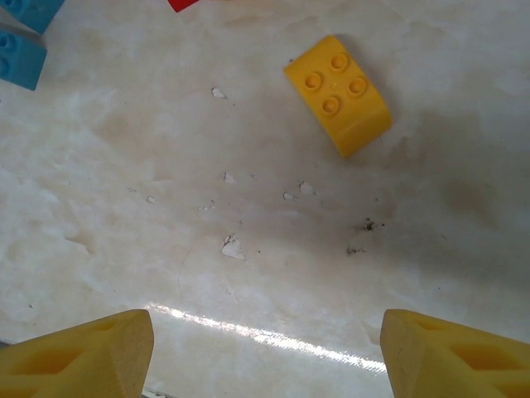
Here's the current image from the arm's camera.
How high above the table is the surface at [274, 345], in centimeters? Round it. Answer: Roughly 0 cm
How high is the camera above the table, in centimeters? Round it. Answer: Roughly 19 cm
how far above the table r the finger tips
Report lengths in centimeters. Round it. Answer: Roughly 10 cm
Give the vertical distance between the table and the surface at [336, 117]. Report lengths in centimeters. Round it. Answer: Roughly 2 cm
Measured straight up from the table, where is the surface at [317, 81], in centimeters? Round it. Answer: Roughly 2 cm
